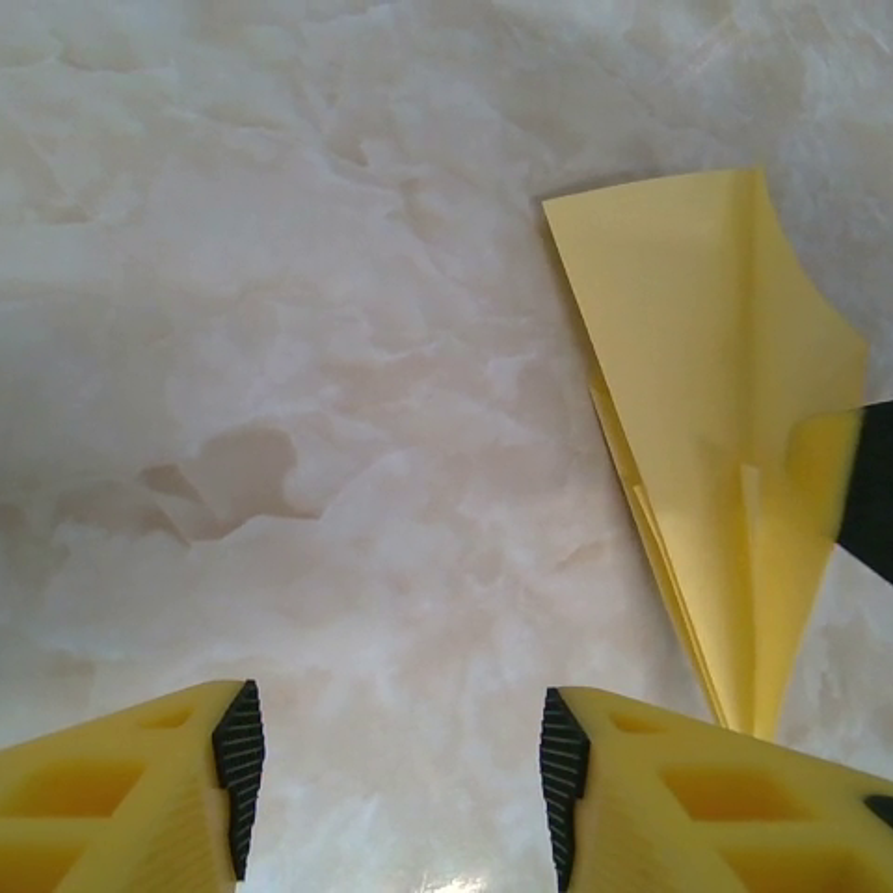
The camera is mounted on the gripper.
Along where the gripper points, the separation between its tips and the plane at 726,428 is one hundred sixty-nine millimetres.
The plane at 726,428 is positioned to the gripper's right.
